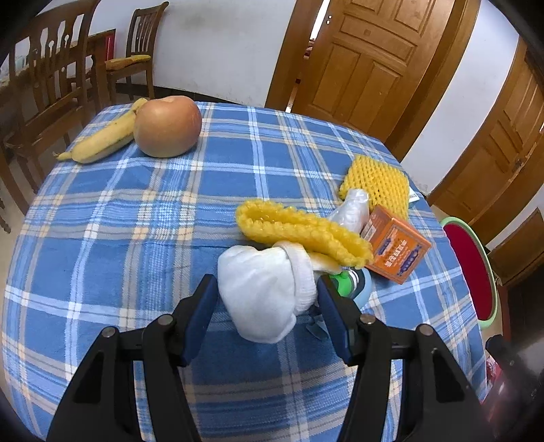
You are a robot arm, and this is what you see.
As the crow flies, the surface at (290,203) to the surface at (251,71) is one hundred thirty-one centimetres.
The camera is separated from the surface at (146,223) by fourteen centimetres.
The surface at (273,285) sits ten centimetres from the camera.
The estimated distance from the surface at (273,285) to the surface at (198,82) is one hundred sixty-four centimetres.
